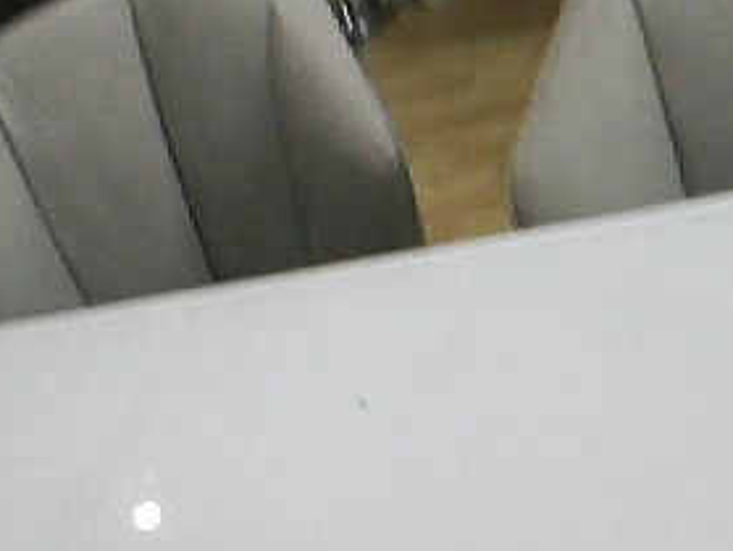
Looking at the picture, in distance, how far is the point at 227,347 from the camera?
893 mm

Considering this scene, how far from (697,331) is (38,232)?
2.493ft

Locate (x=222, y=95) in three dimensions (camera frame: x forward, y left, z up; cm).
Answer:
(123.5, 13.1, 16.4)

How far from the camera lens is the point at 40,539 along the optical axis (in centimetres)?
76.5

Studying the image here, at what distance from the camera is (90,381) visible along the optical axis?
2.999ft

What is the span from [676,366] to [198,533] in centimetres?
27.9

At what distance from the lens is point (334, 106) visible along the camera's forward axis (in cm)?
114.1

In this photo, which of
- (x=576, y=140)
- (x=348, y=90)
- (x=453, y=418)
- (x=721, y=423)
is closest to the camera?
(x=721, y=423)

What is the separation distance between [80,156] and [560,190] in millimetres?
524

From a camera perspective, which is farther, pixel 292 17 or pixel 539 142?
pixel 292 17

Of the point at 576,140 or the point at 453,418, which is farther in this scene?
the point at 576,140

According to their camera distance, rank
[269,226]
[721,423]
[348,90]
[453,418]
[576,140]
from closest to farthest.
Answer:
[721,423]
[453,418]
[576,140]
[348,90]
[269,226]

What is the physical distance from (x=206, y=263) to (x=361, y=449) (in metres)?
0.616

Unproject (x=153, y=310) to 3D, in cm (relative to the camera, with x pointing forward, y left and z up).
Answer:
(98.0, 15.6, -2.7)

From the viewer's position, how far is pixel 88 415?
2.865ft

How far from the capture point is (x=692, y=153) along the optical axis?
100.1 centimetres

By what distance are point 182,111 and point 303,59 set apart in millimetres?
160

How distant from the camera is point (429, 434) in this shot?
72.2cm

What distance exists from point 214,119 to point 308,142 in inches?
4.74

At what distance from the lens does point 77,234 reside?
129.8cm

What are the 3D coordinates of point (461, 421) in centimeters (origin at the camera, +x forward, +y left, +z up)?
(72.2, -5.3, -8.2)

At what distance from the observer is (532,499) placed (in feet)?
2.104

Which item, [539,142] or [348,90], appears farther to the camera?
[348,90]
